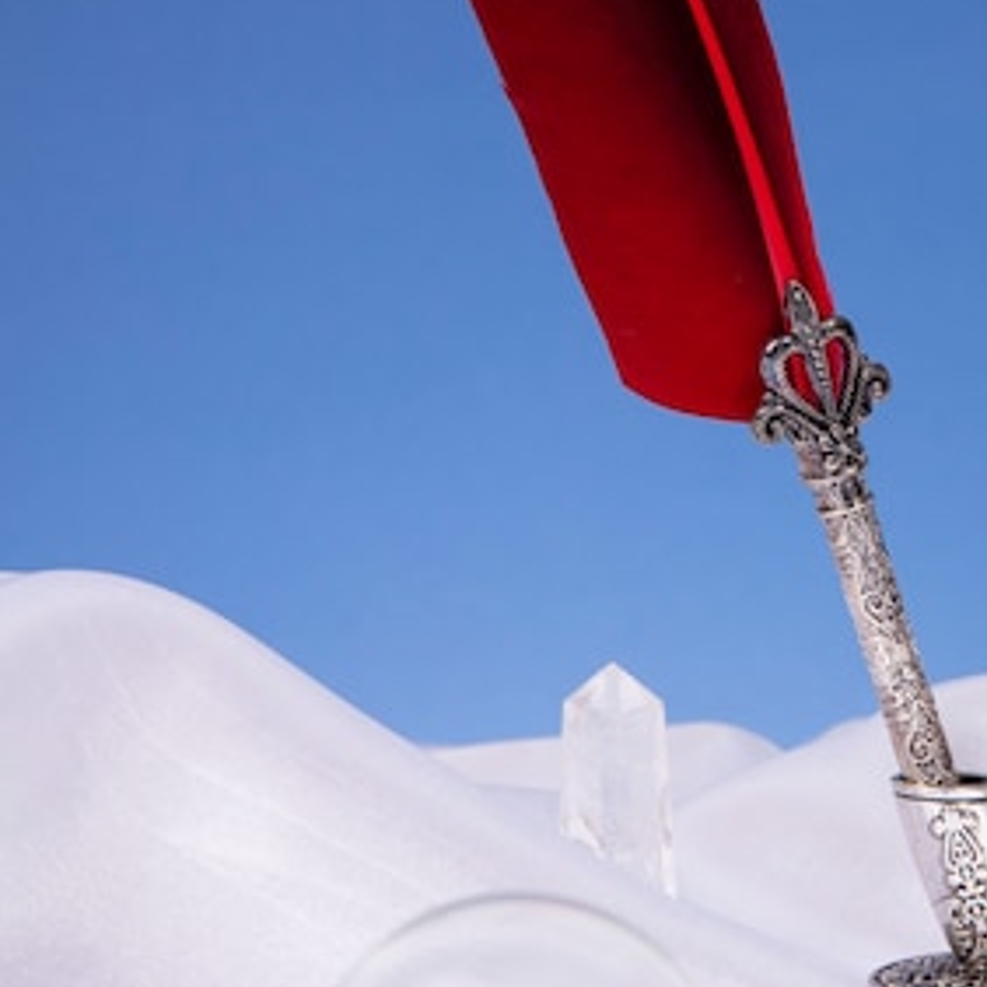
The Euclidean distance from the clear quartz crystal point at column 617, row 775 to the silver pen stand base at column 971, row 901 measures eight centimetres.
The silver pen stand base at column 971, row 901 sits sixty-five centimetres from the camera.
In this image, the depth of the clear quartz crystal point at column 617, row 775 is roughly seventy centimetres.
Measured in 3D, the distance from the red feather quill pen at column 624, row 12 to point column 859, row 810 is sixteen centimetres.
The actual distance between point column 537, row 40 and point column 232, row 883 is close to fifteen centimetres.
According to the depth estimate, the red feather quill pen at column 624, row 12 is sixty-seven centimetres from the camera.
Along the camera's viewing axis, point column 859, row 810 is seventy-four centimetres out.
